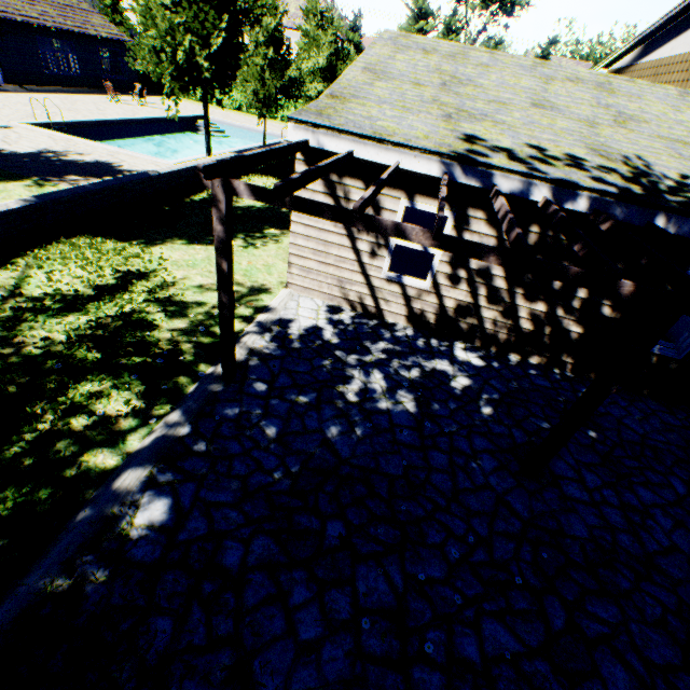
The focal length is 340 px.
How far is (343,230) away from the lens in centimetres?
696

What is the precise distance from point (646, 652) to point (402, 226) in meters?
5.08

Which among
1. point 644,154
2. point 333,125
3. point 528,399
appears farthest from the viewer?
point 644,154

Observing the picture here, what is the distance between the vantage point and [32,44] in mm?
23391

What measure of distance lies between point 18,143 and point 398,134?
1603 cm

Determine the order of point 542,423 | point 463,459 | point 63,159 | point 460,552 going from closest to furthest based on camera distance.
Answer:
1. point 460,552
2. point 463,459
3. point 542,423
4. point 63,159

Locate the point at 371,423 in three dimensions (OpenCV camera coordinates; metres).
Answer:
(0.41, 1.22, 5.36)

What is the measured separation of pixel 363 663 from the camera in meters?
3.12

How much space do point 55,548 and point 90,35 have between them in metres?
38.5

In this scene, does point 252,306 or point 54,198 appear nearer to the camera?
point 252,306

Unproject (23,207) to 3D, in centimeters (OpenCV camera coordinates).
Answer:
(-697, -298, 747)

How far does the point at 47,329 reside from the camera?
5656mm

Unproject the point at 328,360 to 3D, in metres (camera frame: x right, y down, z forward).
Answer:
(-0.31, 0.29, 6.36)

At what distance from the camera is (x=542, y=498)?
15.8 feet

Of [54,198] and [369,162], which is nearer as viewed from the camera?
[369,162]

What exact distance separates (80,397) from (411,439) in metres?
4.76

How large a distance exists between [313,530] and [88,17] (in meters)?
41.4

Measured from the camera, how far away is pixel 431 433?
5.40 m

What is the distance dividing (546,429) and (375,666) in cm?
448

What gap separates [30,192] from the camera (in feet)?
32.7

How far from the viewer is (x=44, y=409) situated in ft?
14.8

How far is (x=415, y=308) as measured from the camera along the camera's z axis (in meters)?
7.53
